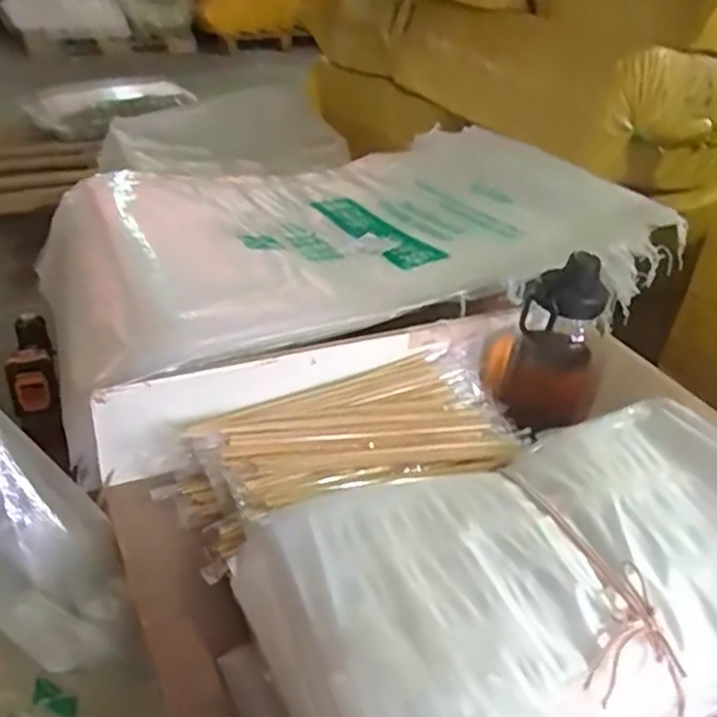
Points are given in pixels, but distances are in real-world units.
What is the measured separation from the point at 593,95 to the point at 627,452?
1177 millimetres

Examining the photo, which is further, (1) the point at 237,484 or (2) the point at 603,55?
(2) the point at 603,55

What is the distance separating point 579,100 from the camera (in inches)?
61.13

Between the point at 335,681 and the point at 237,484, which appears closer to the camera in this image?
the point at 335,681

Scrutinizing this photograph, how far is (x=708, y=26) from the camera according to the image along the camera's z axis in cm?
113.8

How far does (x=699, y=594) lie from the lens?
1.565 ft

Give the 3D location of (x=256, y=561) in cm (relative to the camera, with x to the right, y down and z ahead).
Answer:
(-7.3, 14.6, 49.7)

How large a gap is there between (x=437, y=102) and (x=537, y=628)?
1.497 metres

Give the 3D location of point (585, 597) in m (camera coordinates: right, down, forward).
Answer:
(0.154, 0.162, 0.467)

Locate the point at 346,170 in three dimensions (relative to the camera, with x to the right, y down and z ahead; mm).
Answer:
(-20, -294, 1083)

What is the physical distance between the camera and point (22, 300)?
1729mm

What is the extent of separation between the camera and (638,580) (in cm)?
47.9

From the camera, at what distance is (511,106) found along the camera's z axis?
1.639 metres

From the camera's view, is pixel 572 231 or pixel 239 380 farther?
pixel 572 231

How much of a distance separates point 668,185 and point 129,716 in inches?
51.65

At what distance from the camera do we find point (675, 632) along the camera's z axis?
0.463 meters

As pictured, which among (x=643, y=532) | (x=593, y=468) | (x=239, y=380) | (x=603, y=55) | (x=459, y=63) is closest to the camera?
(x=643, y=532)

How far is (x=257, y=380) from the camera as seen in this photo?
64.5cm

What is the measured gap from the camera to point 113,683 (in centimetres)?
60.7

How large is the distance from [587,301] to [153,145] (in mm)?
1090

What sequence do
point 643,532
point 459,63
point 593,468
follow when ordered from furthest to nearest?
point 459,63
point 593,468
point 643,532

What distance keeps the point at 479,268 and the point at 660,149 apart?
0.681 meters

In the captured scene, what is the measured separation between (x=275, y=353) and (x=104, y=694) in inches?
13.41
